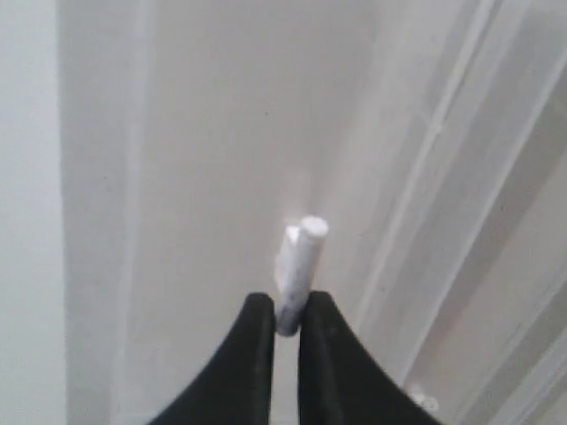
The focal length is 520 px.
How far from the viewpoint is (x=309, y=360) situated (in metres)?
0.092

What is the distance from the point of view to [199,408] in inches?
2.88

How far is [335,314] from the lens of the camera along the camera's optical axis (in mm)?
105

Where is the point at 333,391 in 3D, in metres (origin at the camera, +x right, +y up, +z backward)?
(0.007, -0.026, -0.078)

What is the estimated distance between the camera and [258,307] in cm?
10.7

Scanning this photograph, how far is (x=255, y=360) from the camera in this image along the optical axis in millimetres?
87

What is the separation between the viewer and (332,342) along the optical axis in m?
0.093

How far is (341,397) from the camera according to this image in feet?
0.251

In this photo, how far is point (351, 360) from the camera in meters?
0.088

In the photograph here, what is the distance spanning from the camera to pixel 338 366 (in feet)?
0.281
